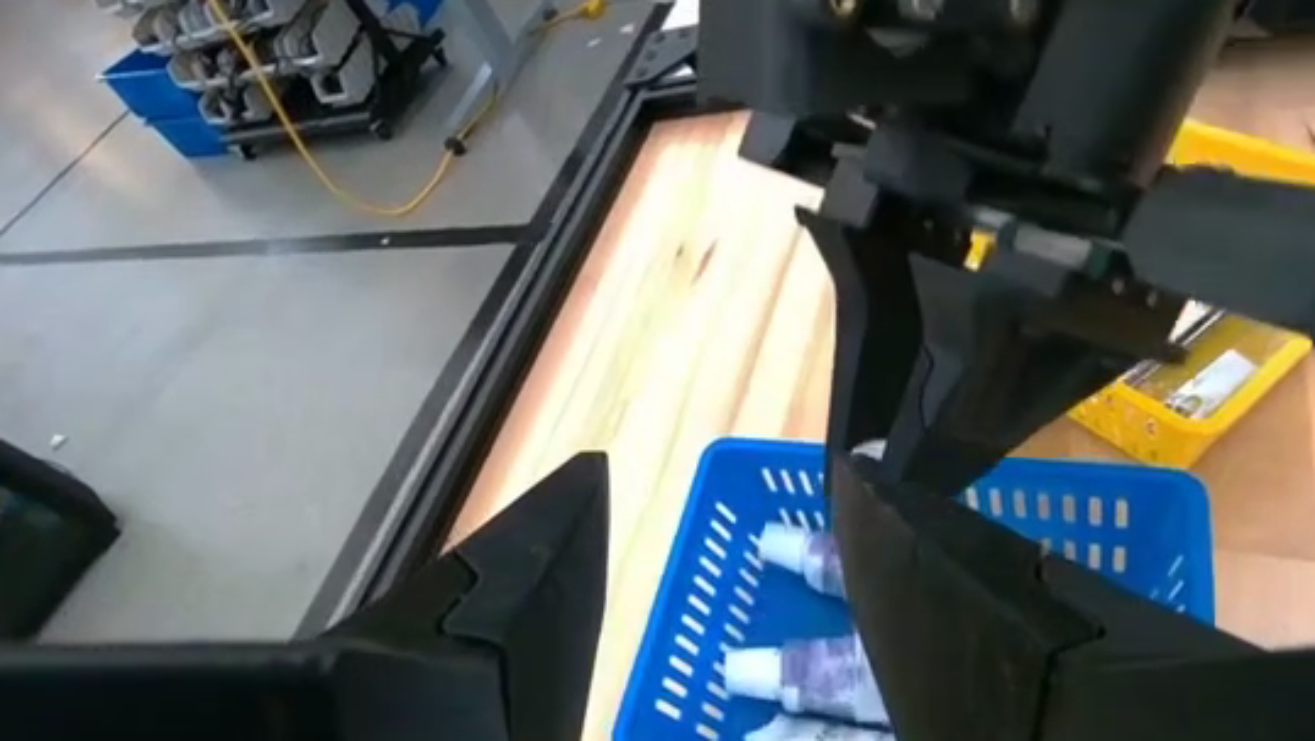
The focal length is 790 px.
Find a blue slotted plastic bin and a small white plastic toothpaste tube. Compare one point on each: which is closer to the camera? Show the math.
Blue slotted plastic bin: pixel (1123, 517), depth: about 23.3 cm
Small white plastic toothpaste tube: pixel (807, 676), depth: about 25.8 cm
Comparison: 23.3 < 25.8
Closer to the camera: blue slotted plastic bin
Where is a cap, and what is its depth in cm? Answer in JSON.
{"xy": [754, 666], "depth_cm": 26.8}
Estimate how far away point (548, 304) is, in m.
0.460
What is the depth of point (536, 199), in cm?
218.2
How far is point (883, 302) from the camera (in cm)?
20.0
